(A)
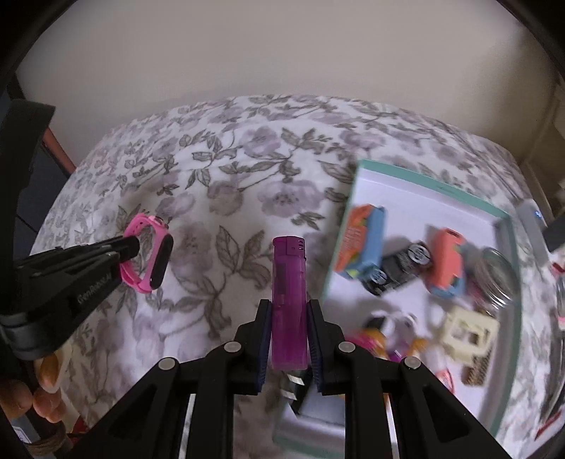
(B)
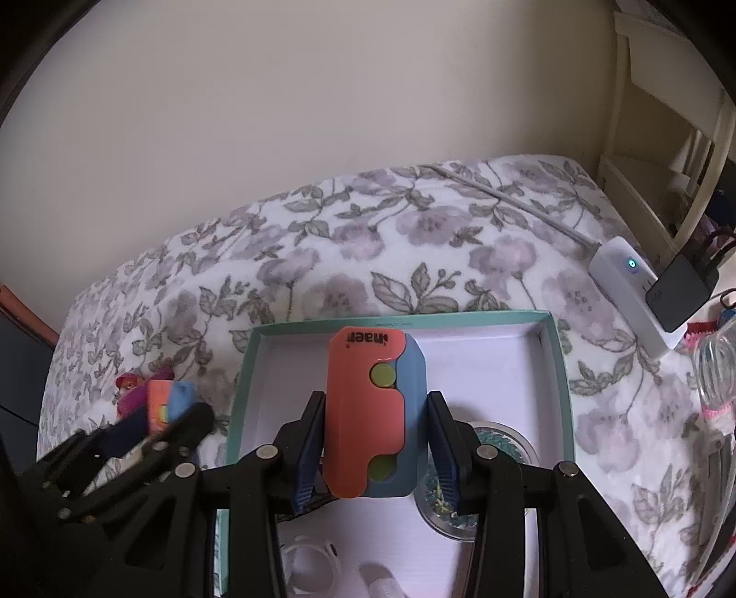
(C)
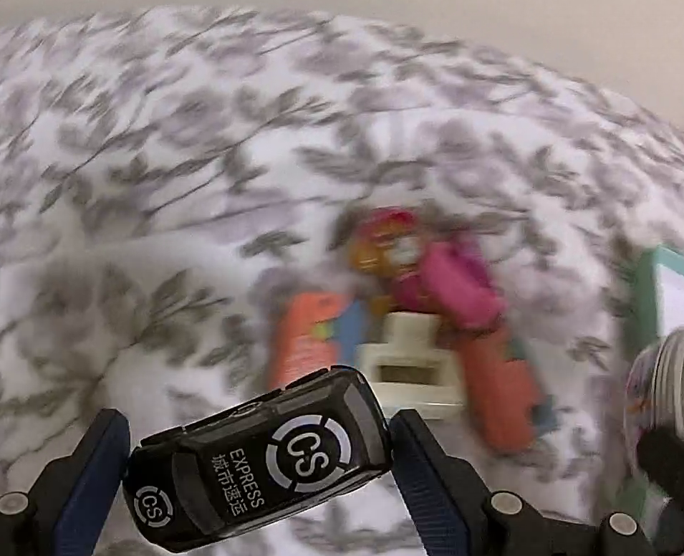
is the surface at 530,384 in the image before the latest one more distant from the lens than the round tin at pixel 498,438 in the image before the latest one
yep
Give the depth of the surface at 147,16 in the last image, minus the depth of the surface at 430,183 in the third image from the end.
7.6 in
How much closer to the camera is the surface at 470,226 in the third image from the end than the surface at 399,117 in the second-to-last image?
3.6 in
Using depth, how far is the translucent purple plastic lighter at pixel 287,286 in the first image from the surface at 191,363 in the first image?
about 2.7 in
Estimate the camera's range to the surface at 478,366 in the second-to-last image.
about 7.6 in
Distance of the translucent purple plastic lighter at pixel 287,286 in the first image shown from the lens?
about 4.8 in
